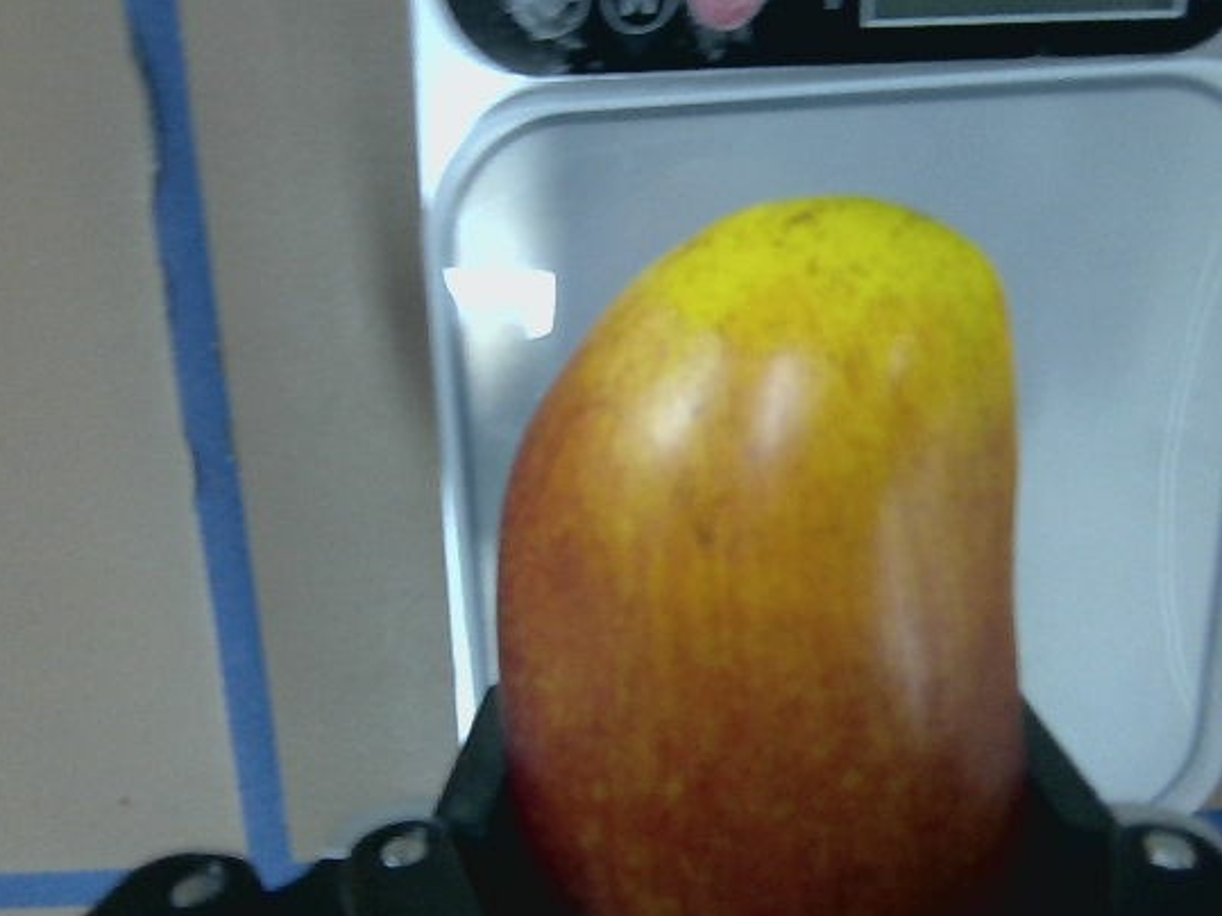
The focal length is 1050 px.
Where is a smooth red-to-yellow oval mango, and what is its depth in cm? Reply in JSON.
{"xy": [760, 690], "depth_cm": 11.5}
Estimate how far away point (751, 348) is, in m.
0.116
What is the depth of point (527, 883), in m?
0.126
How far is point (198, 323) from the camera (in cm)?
20.4
